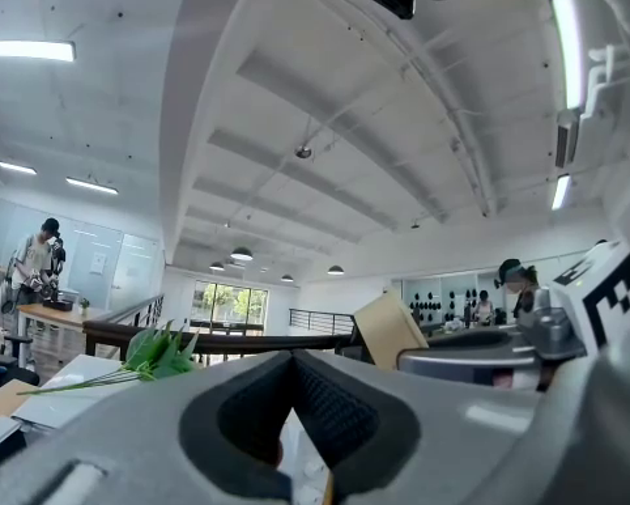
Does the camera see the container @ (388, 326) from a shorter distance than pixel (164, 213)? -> yes
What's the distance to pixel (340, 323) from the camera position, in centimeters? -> 578.8 centimeters
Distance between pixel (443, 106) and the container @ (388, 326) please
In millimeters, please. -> 3221 millimeters
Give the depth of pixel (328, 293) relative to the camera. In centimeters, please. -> 611.5 centimeters
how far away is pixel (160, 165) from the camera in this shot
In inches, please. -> 49.5 inches
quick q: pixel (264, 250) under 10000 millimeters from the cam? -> yes
